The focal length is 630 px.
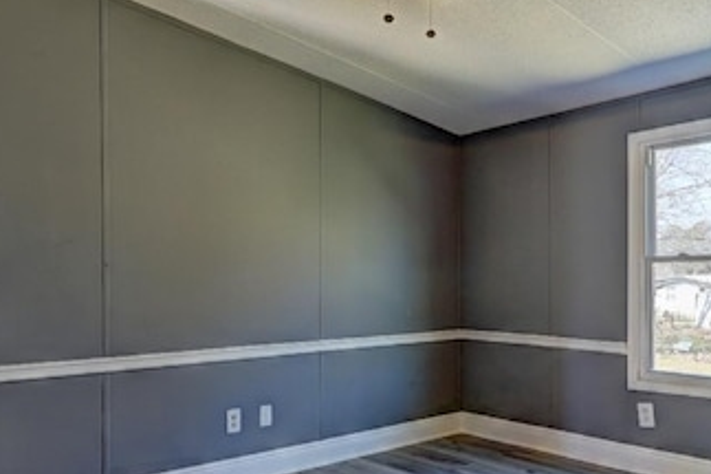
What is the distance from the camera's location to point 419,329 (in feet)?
16.1

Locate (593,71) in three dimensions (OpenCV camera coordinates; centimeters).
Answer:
(145, -99, 377)

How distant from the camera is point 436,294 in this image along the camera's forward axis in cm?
504

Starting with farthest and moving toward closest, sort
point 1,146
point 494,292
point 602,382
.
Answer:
point 494,292 → point 602,382 → point 1,146

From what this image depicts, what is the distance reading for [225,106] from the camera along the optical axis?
4028 mm

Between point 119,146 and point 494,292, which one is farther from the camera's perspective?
point 494,292

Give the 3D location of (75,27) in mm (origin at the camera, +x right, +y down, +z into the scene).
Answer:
(-1454, -1087, 3541)

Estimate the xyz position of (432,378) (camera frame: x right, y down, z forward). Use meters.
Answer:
(0.63, 1.15, 4.96)

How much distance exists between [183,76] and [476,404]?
3234 millimetres

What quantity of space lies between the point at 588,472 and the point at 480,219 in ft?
6.86

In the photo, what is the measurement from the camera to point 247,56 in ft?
13.6

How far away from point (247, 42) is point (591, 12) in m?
2.06

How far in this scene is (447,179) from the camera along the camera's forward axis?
5.17 metres

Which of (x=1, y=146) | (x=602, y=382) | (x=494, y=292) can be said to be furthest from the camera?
(x=494, y=292)

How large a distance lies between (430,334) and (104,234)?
255 cm

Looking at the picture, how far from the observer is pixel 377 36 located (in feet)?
12.2

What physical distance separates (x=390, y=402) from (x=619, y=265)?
1.94 m

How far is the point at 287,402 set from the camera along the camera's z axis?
415 cm

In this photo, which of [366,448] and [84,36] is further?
[366,448]

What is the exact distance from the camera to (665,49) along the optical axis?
11.1 ft

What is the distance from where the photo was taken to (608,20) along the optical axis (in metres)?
3.18

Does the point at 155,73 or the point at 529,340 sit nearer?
the point at 155,73

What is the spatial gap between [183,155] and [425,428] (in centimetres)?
272
